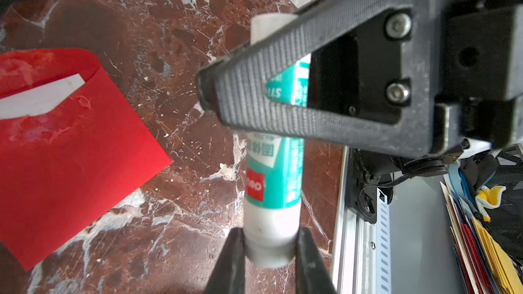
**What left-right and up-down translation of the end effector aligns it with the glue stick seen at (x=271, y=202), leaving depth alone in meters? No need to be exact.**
right: 0.00m / up: 0.03m

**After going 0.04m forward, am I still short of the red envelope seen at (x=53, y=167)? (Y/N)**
Y

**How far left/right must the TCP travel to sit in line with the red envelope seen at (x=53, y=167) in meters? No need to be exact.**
left: 0.16m

